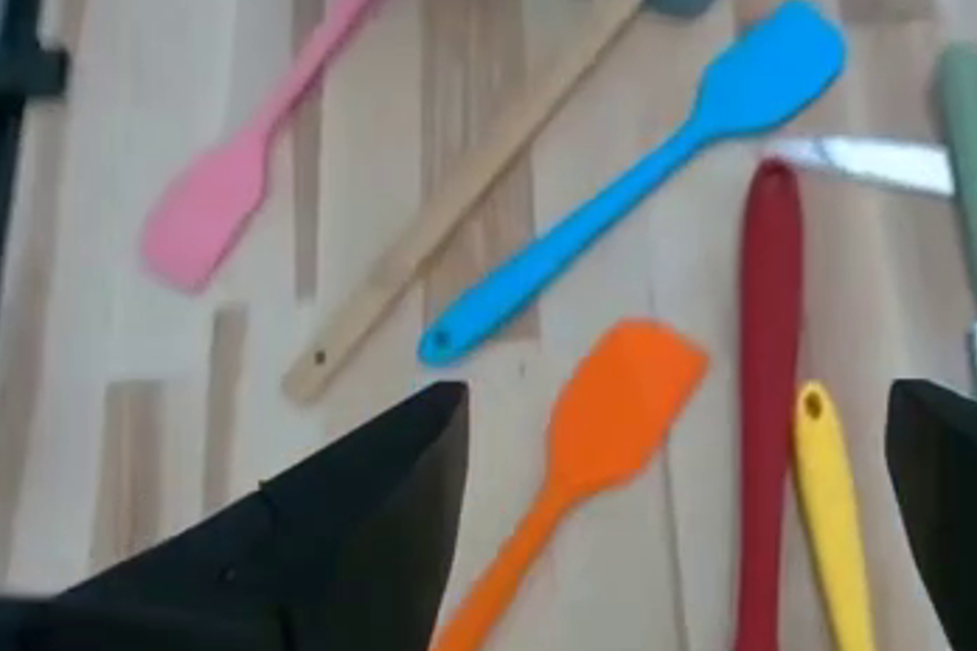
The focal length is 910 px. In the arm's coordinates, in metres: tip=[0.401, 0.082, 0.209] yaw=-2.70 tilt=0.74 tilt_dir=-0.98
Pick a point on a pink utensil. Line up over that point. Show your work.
Pink utensil: pixel (211, 200)
Going straight down, the gripper lands at: (712, 540)
Offset right in the picture ≈ -0.204 m
Offset up in the picture ≈ 0.137 m
Picture right, in the arm's axes = (cos(yaw), sin(yaw)) = (cos(-2.70), sin(-2.70)) = (-0.904, -0.427)
Picture up, in the arm's axes = (-sin(yaw), cos(yaw)) = (0.427, -0.904)
Move = offset right × picture right + offset up × picture up = -0.204 × (-0.904, -0.427) + 0.137 × (0.427, -0.904) = (0.243, -0.037) m
Goal = tip + move = (0.401, 0.082) + (0.243, -0.037) = (0.644, 0.045) m
Length of the move = √(0.243² + (-0.037)²) = 0.246 m
Lined up already (within 0.02 m)? 0.246 ≥ 0.02, so no
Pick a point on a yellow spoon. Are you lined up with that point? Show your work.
Yellow spoon: pixel (823, 467)
Going straight down, the gripper lands at: (712, 540)
Offset right in the picture ≈ 0.038 m
Offset up in the picture ≈ 0.023 m
Picture right, in the arm's axes = (cos(yaw), sin(yaw)) = (cos(-2.70), sin(-2.70)) = (-0.904, -0.427)
Picture up, in the arm's axes = (-sin(yaw), cos(yaw)) = (0.427, -0.904)
Move = offset right × picture right + offset up × picture up = 0.038 × (-0.904, -0.427) + 0.023 × (0.427, -0.904) = (-0.025, -0.037) m
Goal = tip + move = (0.401, 0.082) + (-0.025, -0.037) = (0.376, 0.045) m
Length of the move = √((-0.025)² + (-0.037)²) = 0.045 m
Lined up (within 0.02 m)? 0.045 ≥ 0.02, so no
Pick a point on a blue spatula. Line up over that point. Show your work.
Blue spatula: pixel (767, 77)
Going straight down, the gripper lands at: (712, 540)
Offset right in the picture ≈ 0.029 m
Offset up in the picture ≈ 0.176 m
Picture right, in the arm's axes = (cos(yaw), sin(yaw)) = (cos(-2.70), sin(-2.70)) = (-0.904, -0.427)
Picture up, in the arm's axes = (-sin(yaw), cos(yaw)) = (0.427, -0.904)
Move = offset right × picture right + offset up × picture up = 0.029 × (-0.904, -0.427) + 0.176 × (0.427, -0.904) = (0.049, -0.171) m
Goal = tip + move = (0.401, 0.082) + (0.049, -0.171) = (0.450, -0.089) m
Length of the move = √(0.049² + (-0.171)²) = 0.178 m
Lined up already (within 0.02 m)? 0.178 ≥ 0.02, so no
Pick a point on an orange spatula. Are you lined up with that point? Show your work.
Orange spatula: pixel (624, 397)
Going straight down, the gripper lands at: (712, 540)
Offset right in the picture ≈ -0.030 m
Offset up in the picture ≈ 0.049 m
Picture right, in the arm's axes = (cos(yaw), sin(yaw)) = (cos(-2.70), sin(-2.70)) = (-0.904, -0.427)
Picture up, in the arm's axes = (-sin(yaw), cos(yaw)) = (0.427, -0.904)
Move = offset right × picture right + offset up × picture up = -0.030 × (-0.904, -0.427) + 0.049 × (0.427, -0.904) = (0.048, -0.031) m
Goal = tip + move = (0.401, 0.082) + (0.048, -0.031) = (0.449, 0.051) m
Length of the move = √(0.048² + (-0.031)²) = 0.057 m
Lined up (within 0.02 m)? 0.057 ≥ 0.02, so no
